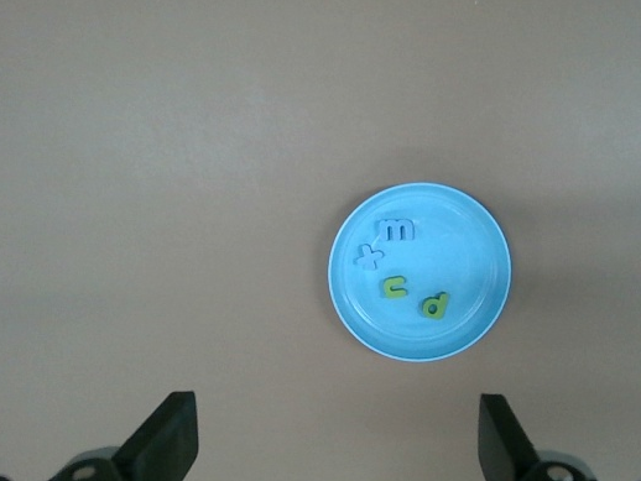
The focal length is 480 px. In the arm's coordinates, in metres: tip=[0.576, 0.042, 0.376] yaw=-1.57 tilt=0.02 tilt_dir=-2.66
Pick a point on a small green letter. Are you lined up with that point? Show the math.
Small green letter: at (390, 285)
Going straight down, the gripper lands at: (355, 260)
Gap right in the picture: about 0.038 m
Gap up in the picture: about -0.028 m
Picture right, in the arm's axes = (cos(yaw), sin(yaw)) = (cos(-1.57), sin(-1.57)) = (0.001, -1.000)
Picture up, in the arm's axes = (-sin(yaw), cos(yaw)) = (1.000, 0.001)
Move = gap right * picture right + gap up * picture up = 0.038 * (0.001, -1.000) + (-0.028) * (1.000, 0.001) = (-0.028, -0.038) m
New position = tip + move = (0.576, 0.042) + (-0.028, -0.038) = (0.548, 0.004) m
Distance to move = sqrt((-0.028)^2 + (-0.038)^2) = 0.047 m
Lined up (within 0.02 m)? 0.047 >= 0.02, so no
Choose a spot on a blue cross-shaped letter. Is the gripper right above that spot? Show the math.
Blue cross-shaped letter: at (370, 256)
Going straight down, the gripper lands at: (355, 260)
Gap right in the picture: about 0.017 m
Gap up in the picture: about 0.004 m
Picture right, in the arm's axes = (cos(yaw), sin(yaw)) = (cos(-1.57), sin(-1.57)) = (0.001, -1.000)
Picture up, in the arm's axes = (-sin(yaw), cos(yaw)) = (1.000, 0.001)
Move = gap right * picture right + gap up * picture up = 0.017 * (0.001, -1.000) + 0.004 * (1.000, 0.001) = (0.004, -0.017) m
New position = tip + move = (0.576, 0.042) + (0.004, -0.017) = (0.580, 0.025) m
Distance to move = sqrt(0.004^2 + (-0.017)^2) = 0.017 m
Lined up (within 0.02 m)? 0.017 < 0.02, so yes
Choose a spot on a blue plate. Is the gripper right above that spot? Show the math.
Blue plate: at (420, 271)
Going straight down, the gripper lands at: (355, 260)
Gap right in the picture: about 0.072 m
Gap up in the picture: about -0.015 m
Picture right, in the arm's axes = (cos(yaw), sin(yaw)) = (cos(-1.57), sin(-1.57)) = (0.001, -1.000)
Picture up, in the arm's axes = (-sin(yaw), cos(yaw)) = (1.000, 0.001)
Move = gap right * picture right + gap up * picture up = 0.072 * (0.001, -1.000) + (-0.015) * (1.000, 0.001) = (-0.015, -0.072) m
New position = tip + move = (0.576, 0.042) + (-0.015, -0.072) = (0.561, -0.030) m
Distance to move = sqrt((-0.015)^2 + (-0.072)^2) = 0.074 m
Lined up (within 0.02 m)? 0.074 >= 0.02, so no
